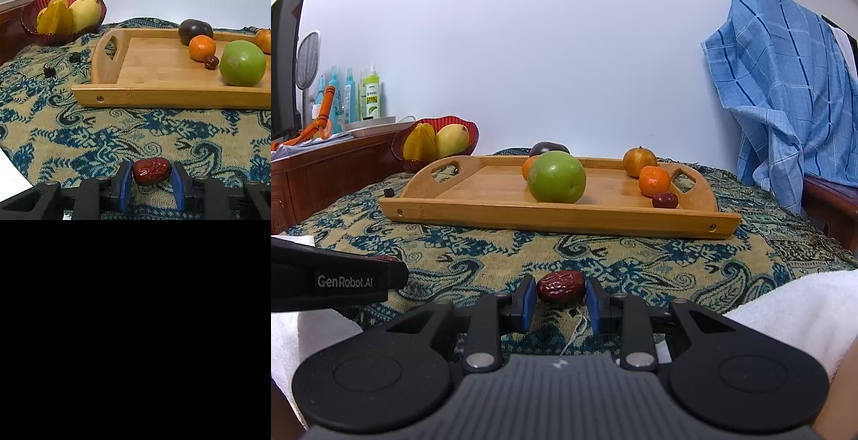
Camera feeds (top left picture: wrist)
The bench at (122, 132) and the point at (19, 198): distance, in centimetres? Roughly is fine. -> roughly 15 centimetres
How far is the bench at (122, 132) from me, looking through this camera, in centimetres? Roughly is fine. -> roughly 23 centimetres
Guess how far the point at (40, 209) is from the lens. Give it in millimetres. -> roughly 72 millimetres
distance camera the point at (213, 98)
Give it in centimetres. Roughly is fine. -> roughly 24 centimetres
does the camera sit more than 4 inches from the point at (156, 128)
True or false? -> true
